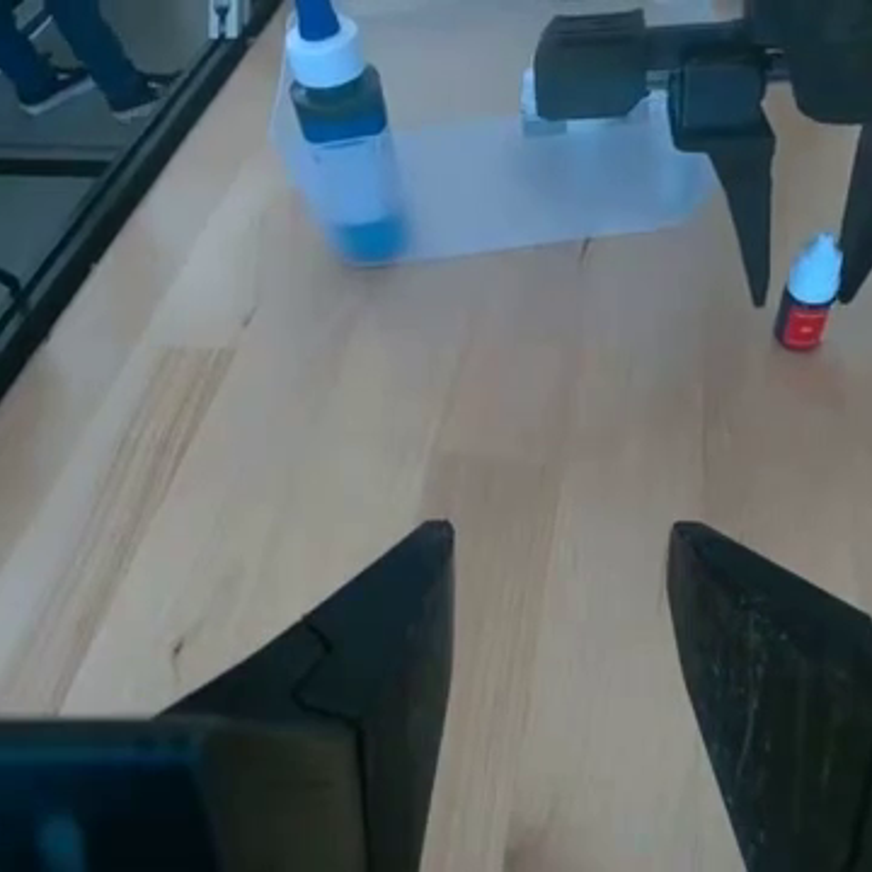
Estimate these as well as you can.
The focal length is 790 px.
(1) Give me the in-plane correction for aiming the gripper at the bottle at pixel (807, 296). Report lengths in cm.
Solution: Right: 9.9 cm and up: 0.3 cm
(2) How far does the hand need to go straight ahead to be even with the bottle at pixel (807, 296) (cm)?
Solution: 18.0 cm
